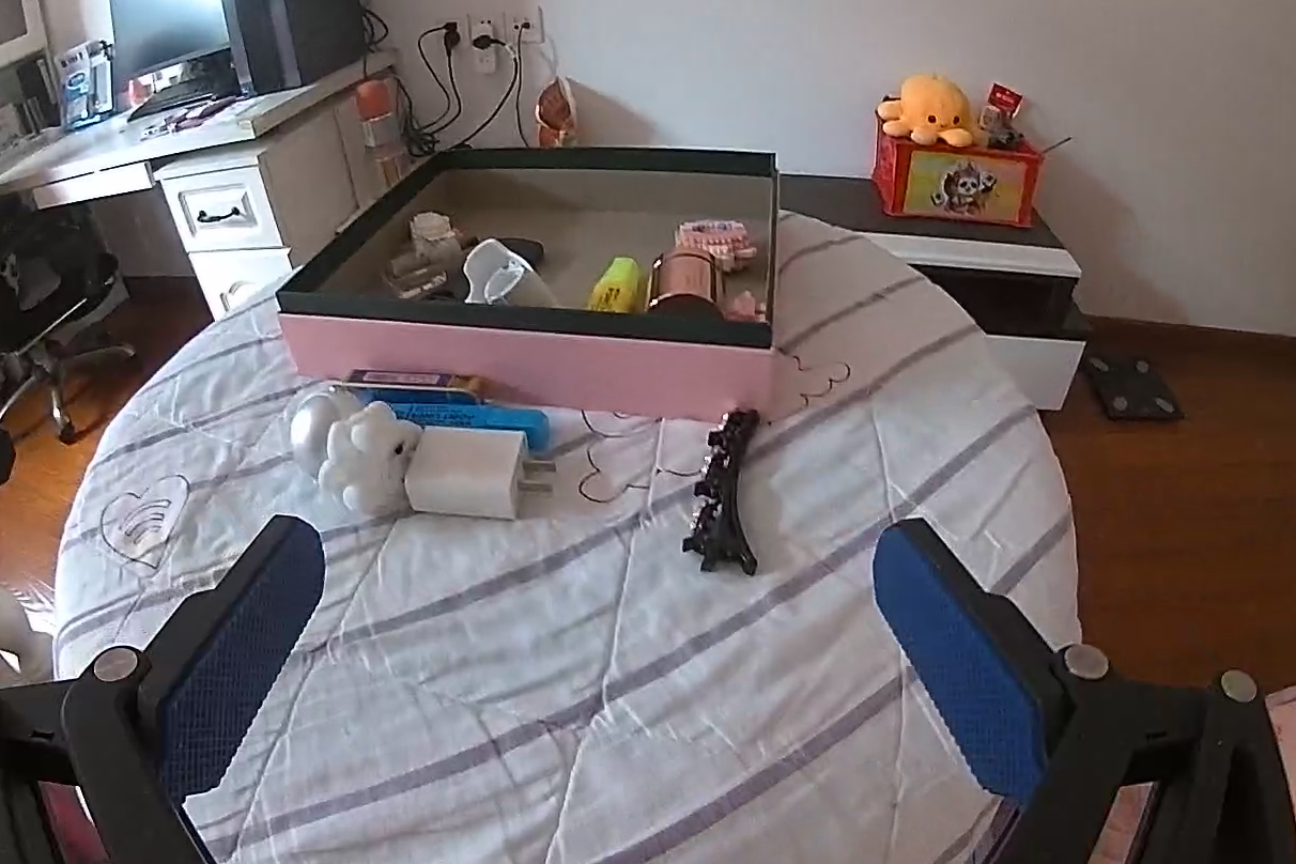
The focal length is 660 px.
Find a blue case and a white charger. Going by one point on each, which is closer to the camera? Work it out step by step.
Blue case: at (471, 418), depth ≈ 32.6 cm
White charger: at (467, 477), depth ≈ 28.3 cm
Depths: 28.3 < 32.6
Closer: white charger
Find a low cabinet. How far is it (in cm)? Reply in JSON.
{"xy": [959, 258], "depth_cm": 105.8}
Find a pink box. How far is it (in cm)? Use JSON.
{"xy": [521, 359], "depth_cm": 33.4}
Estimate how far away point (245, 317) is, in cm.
45.4
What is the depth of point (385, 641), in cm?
23.3
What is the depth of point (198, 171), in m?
1.072
